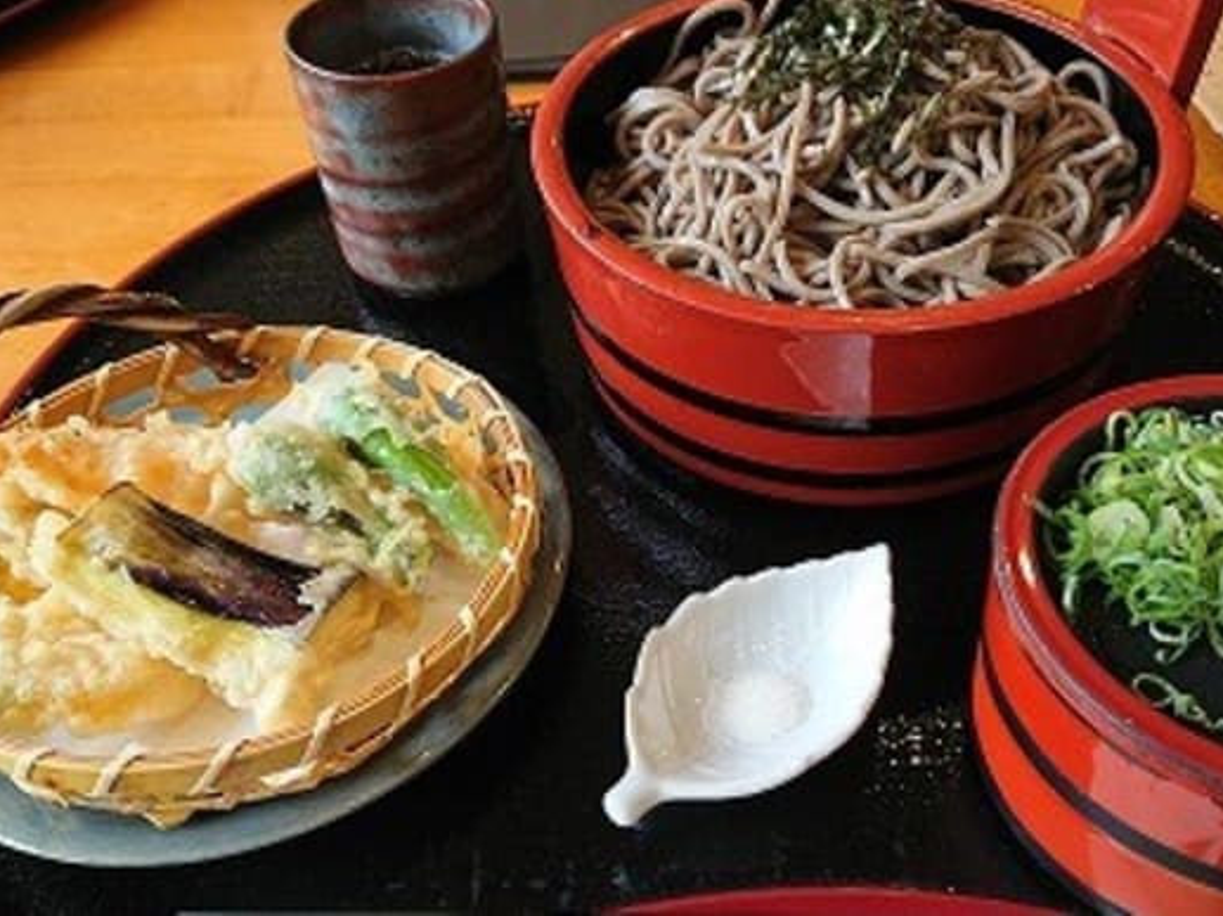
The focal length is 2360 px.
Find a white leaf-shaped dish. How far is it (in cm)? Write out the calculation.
Pixel: (755, 682)
Edge pixels: (602, 805), (888, 576)
Size in the image = √((888 - 602)² + (805 - 576)²) = 366 px
Actual size ≈ 7.7 cm
Distance = focal length × actual size / size in the image = 2360 × 7.7 / 366 = 49.7 cm
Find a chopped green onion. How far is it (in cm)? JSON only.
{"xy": [1219, 521], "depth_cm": 44.9}
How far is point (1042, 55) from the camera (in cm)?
59.5
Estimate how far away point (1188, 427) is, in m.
0.472
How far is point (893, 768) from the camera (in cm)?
48.8
